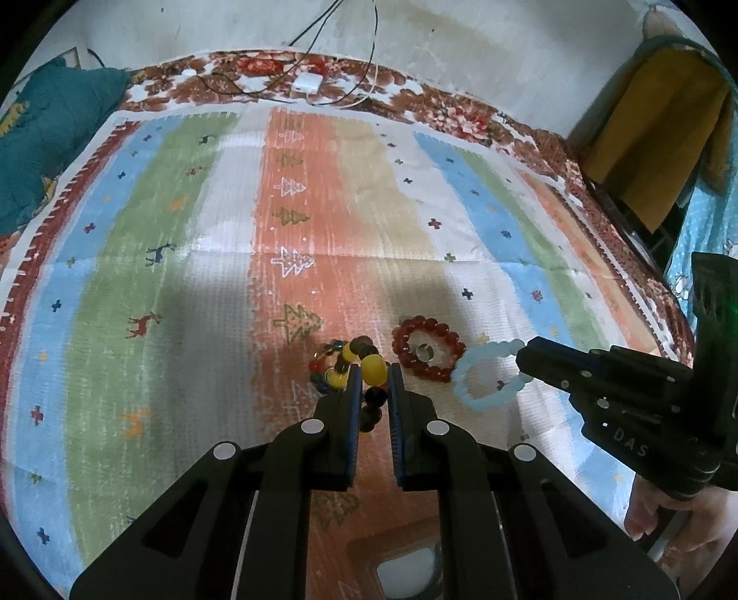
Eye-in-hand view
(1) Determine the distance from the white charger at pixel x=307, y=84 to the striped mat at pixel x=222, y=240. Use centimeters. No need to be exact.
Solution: Looks like 59 centimeters.
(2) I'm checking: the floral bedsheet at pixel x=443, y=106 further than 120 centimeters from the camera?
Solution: No.
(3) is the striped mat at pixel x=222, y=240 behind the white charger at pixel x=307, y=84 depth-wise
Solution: No.
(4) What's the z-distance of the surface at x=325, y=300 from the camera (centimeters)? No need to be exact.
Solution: Close to 26 centimeters.
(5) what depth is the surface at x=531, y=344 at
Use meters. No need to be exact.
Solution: Depth: 0.16 meters.
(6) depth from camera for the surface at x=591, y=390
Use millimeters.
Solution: Approximately 107 millimeters.
